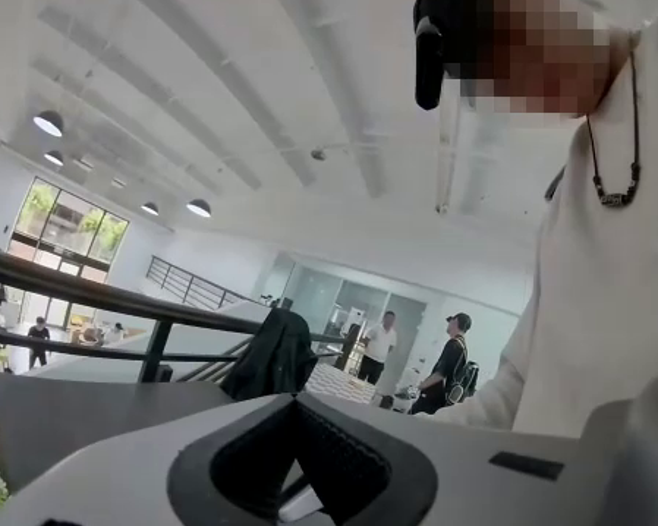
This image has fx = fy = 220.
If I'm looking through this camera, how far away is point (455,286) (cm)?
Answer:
307.9 cm.
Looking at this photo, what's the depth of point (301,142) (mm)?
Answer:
3425 mm.
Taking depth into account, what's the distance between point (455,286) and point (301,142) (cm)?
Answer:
324.4 cm.
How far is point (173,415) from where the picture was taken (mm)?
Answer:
450 mm.
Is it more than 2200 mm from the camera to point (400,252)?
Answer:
Yes.
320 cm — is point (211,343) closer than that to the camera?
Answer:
Yes.
